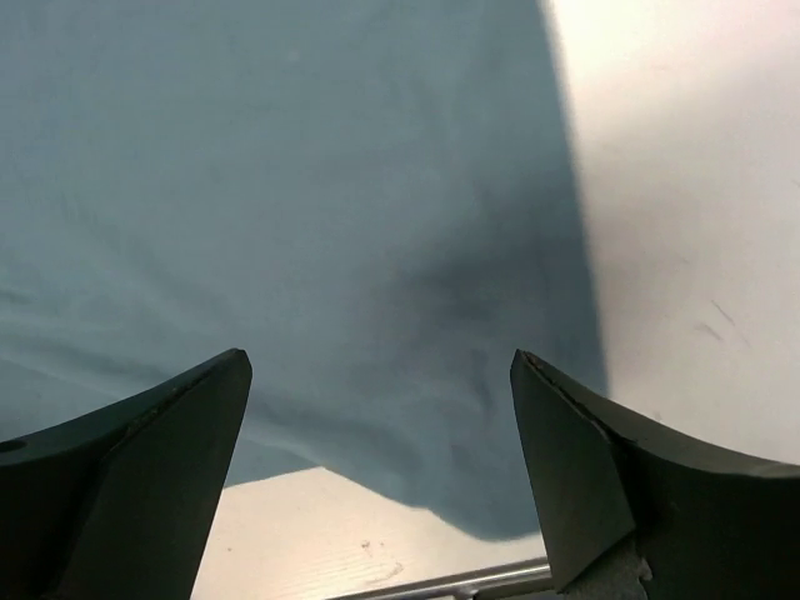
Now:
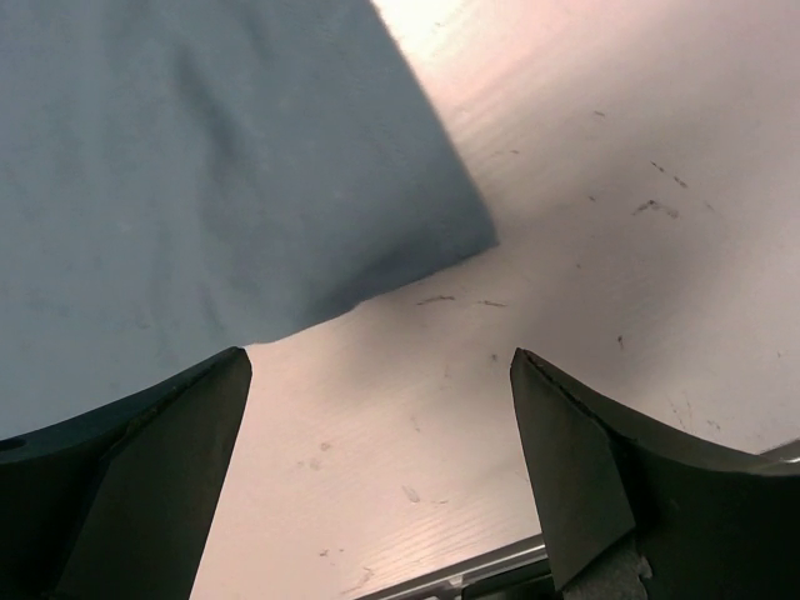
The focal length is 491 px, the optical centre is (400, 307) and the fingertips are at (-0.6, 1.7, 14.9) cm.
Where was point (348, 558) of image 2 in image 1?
[385, 552]
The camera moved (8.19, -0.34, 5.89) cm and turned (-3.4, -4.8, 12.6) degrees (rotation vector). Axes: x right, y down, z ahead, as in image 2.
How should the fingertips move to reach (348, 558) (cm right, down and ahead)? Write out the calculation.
Match in image 1: (385, 552)
Lens distortion: small
With the camera's turn undone = (385, 552) rotated by (3.4, 4.8, -12.6) degrees = (475, 511)
Disparity in x = 475 − 348 = 127 px
Pixels from centre = 475 − 400 = 75 px
Depth = (focal length × move right − pixels from centre × move ahead) ÷ disparity = (491 × 8.19 − 75 × 5.89) ÷ 127 = (4021.29 − 441.75) ÷ 127 = 3579.54 ÷ 127 = 28.2 cm
Right of the camera = (x − centre x) × depth ÷ focal length = (348 − 400) × 28.2 ÷ 491 = -3.0 cm
Down from the camera = (y − centre y) × depth ÷ focal length = (558 − 307) × 28.2 ÷ 491 = 14.4 cm
From the fingertips = (right, down, depth) − fingertips = (-3.0, 14.4, 28.2) − (-0.6, 1.7, 14.9) = (-2.4, 12.7, 13.3) cm
Between the fingers? no
